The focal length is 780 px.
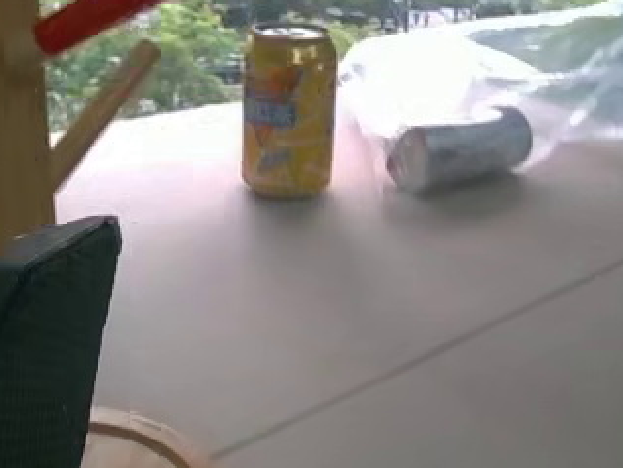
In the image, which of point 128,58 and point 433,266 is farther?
point 433,266

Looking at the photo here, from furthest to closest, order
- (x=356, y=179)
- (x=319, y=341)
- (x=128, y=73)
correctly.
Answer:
(x=356, y=179)
(x=319, y=341)
(x=128, y=73)

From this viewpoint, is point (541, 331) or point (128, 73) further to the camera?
point (541, 331)

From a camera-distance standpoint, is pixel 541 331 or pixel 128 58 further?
pixel 541 331

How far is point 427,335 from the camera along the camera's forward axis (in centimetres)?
38.7

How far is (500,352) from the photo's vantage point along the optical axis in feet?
1.232

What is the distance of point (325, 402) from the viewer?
13.35 inches

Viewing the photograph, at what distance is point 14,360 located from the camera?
0.070 metres

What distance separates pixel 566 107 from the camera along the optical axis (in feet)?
2.056

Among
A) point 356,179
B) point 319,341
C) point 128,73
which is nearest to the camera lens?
point 128,73

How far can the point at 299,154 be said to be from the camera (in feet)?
1.752

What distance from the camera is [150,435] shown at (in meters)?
0.295

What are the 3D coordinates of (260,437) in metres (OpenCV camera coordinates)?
(-0.020, 0.082, 0.317)

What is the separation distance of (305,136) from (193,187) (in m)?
0.087

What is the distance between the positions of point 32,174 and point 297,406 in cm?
18.4

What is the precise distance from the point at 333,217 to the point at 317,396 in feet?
0.616

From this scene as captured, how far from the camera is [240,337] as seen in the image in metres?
0.379

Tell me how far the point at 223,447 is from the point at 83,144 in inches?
6.24

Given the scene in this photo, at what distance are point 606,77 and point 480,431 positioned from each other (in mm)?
405

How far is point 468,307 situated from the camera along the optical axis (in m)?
0.414

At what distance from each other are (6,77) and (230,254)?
0.954 ft

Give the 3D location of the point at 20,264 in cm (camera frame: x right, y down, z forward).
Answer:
(-2.8, 0.3, 7.6)

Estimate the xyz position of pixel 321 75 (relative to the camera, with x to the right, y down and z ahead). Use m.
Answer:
(0.007, -0.112, 0.541)
